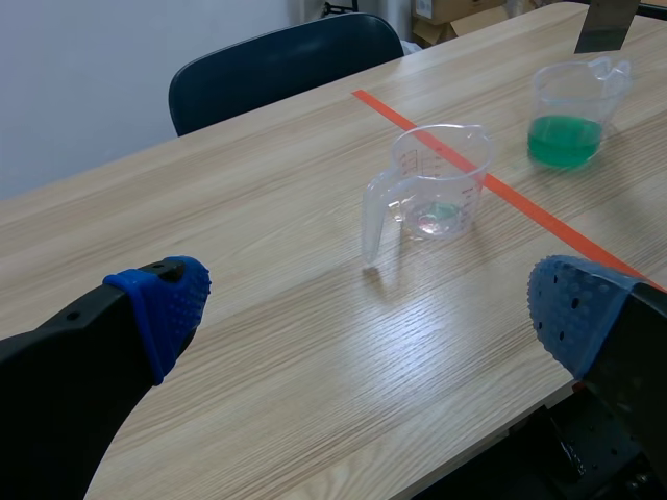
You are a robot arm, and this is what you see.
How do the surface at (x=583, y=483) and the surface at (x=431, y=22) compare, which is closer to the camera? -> It looks like the surface at (x=583, y=483) is nearer.
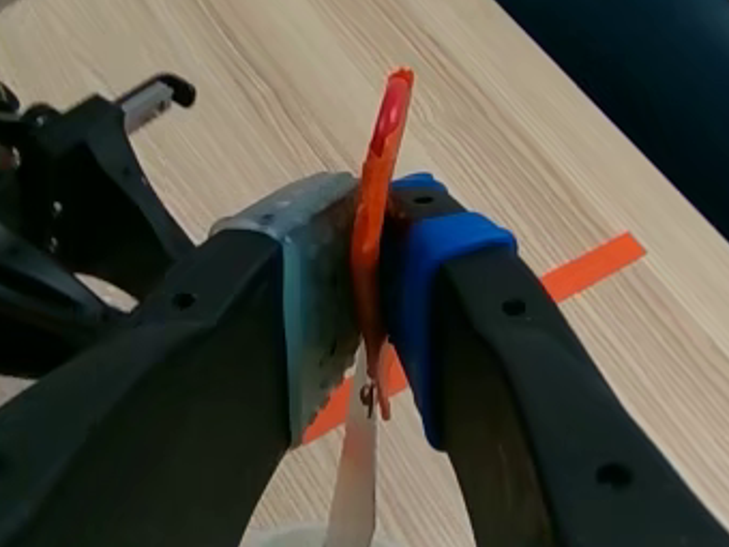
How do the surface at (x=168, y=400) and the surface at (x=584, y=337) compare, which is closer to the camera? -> It looks like the surface at (x=168, y=400) is nearer.
